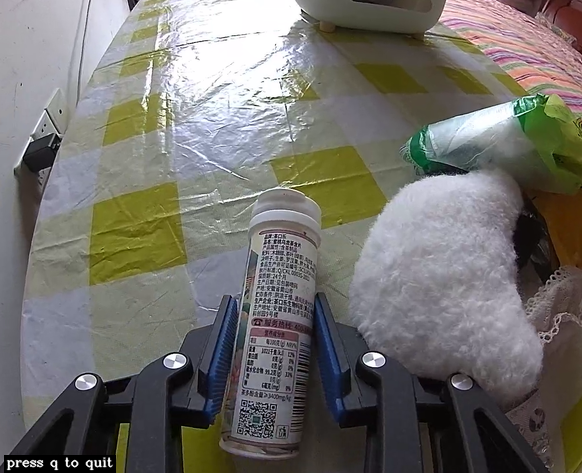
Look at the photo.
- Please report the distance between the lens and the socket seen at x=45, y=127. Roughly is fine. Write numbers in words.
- Sixteen inches.
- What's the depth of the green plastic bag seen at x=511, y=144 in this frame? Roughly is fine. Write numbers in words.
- Four inches.
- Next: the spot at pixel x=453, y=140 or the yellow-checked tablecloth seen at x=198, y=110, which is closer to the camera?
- The spot at pixel x=453, y=140.
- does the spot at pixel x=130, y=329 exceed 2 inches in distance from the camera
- Yes.
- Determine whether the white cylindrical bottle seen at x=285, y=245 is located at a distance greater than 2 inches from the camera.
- Yes.
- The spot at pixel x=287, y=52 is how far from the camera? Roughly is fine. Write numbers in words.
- Ten inches.
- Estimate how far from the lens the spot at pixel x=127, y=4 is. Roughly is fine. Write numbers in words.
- Thirty-five inches.
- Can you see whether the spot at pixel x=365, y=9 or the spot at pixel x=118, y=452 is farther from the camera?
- The spot at pixel x=365, y=9.
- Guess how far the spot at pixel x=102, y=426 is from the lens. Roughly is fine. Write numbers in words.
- Two inches.
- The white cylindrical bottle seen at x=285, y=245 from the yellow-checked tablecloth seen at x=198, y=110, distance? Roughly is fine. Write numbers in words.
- Six inches.
